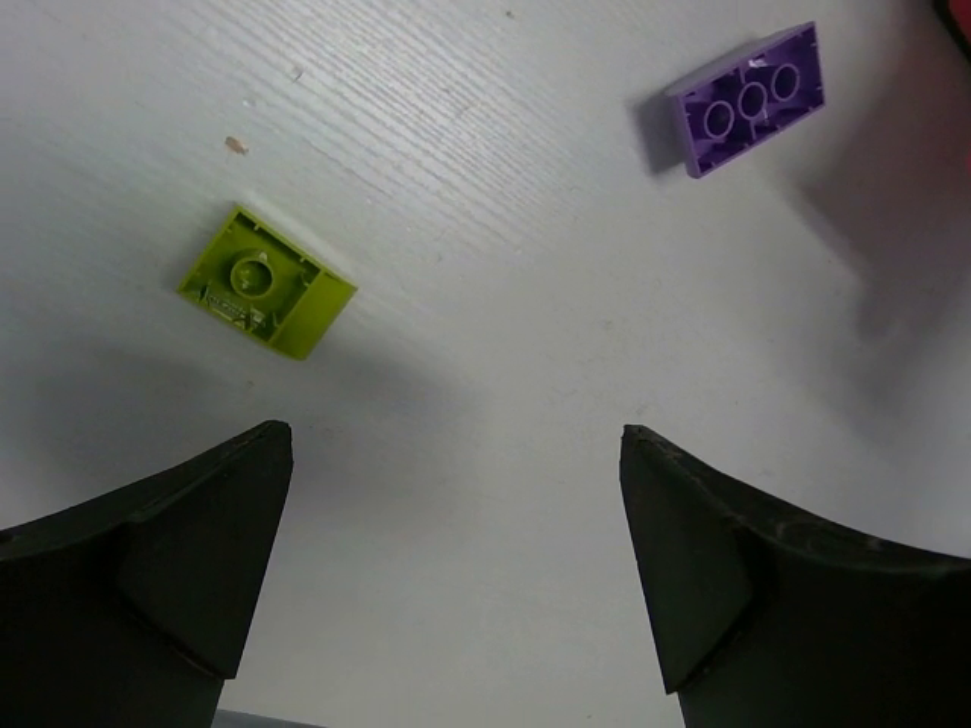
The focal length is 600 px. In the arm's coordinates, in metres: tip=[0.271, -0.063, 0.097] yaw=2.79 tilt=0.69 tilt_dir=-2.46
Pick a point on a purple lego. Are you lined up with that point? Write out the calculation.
Purple lego: at (736, 102)
Going straight down, the gripper lands at: (373, 352)
Gap right in the picture ≈ 0.133 m
Gap up in the picture ≈ 0.090 m
Picture right, in the arm's axes = (cos(yaw), sin(yaw)) = (cos(2.79), sin(2.79)) = (-0.939, 0.344)
Picture up, in the arm's axes = (-sin(yaw), cos(yaw)) = (-0.344, -0.939)
Move = gap right × picture right + gap up × picture up = 0.133 × (-0.939, 0.344) + 0.090 × (-0.344, -0.939) = (-0.156, -0.039) m
New position = tip + move = (0.271, -0.063) + (-0.156, -0.039) = (0.115, -0.102) m
Length of the move = √((-0.156)² + (-0.039)²) = 0.161 m
Lined up (within 0.02 m)? 0.161 ≥ 0.02, so no
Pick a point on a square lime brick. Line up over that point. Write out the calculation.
Square lime brick: at (251, 279)
Going straight down, the gripper lands at: (373, 352)
Gap right in the picture ≈ -0.041 m
Gap up in the picture ≈ 0.033 m
Picture right, in the arm's axes = (cos(yaw), sin(yaw)) = (cos(2.79), sin(2.79)) = (-0.939, 0.344)
Picture up, in the arm's axes = (-sin(yaw), cos(yaw)) = (-0.344, -0.939)
Move = gap right × picture right + gap up × picture up = -0.041 × (-0.939, 0.344) + 0.033 × (-0.344, -0.939) = (0.027, -0.045) m
New position = tip + move = (0.271, -0.063) + (0.027, -0.045) = (0.298, -0.108) m
Length of the move = √(0.027² + (-0.045)²) = 0.052 m
Already lined up (within 0.02 m)? 0.052 ≥ 0.02, so no
